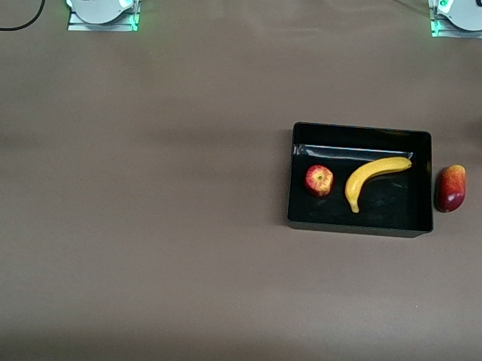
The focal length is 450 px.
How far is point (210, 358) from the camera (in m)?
0.985
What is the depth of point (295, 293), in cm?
102.9
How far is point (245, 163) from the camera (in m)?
1.132
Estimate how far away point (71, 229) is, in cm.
107.5
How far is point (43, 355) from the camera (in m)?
0.986
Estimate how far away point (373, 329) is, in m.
1.003
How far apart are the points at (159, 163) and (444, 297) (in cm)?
75.4
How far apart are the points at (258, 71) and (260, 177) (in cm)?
30.5
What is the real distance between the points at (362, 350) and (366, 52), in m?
0.770
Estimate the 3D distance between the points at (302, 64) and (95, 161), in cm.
59.8
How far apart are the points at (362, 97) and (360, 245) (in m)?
0.397
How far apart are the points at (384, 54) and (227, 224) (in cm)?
63.1
